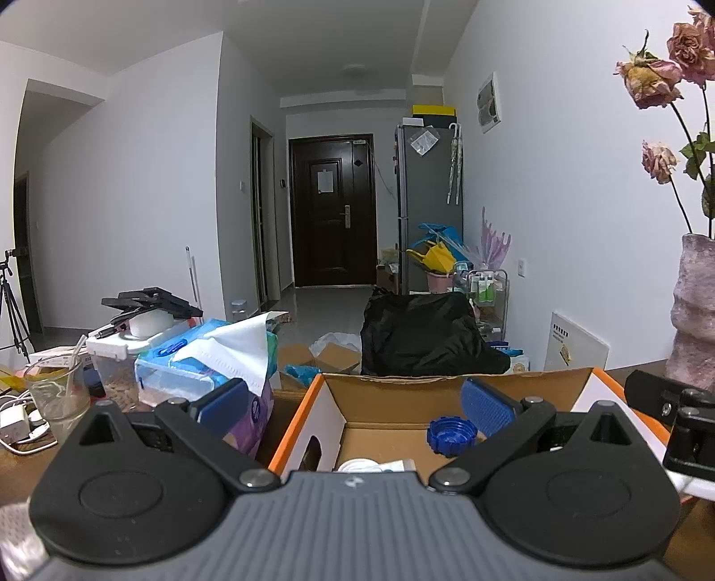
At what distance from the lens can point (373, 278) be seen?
4.636m

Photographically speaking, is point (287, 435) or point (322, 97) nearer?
point (287, 435)

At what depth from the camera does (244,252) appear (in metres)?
2.980

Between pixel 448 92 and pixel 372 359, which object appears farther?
pixel 448 92

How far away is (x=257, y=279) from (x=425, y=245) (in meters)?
1.780

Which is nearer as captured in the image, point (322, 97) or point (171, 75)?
point (171, 75)

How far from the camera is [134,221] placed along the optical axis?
2.342m

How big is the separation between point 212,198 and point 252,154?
42.24 inches

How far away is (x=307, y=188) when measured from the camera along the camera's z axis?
14.367ft

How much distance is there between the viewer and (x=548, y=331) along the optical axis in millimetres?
1313

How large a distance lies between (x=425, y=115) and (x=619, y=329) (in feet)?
8.267

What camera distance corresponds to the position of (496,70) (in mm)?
1551

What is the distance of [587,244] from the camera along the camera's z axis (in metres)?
0.993

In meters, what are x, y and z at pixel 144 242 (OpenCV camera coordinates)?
(-1.787, -0.463, 2.381)

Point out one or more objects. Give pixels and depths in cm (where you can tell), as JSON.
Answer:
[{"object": "tissue pack", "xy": [215, 358], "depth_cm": 28.3}, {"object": "open cardboard box", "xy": [402, 384], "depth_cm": 34.5}, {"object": "plastic container", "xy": [116, 358], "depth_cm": 28.9}, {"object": "glass", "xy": [58, 393]}, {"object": "black bag", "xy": [425, 335], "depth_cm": 137.1}, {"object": "blue ridged bottle cap", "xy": [452, 435], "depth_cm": 30.9}]

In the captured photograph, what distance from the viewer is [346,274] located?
4635 millimetres

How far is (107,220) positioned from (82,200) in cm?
46.2

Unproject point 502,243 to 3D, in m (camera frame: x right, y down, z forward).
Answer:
(0.886, -0.331, 1.876)
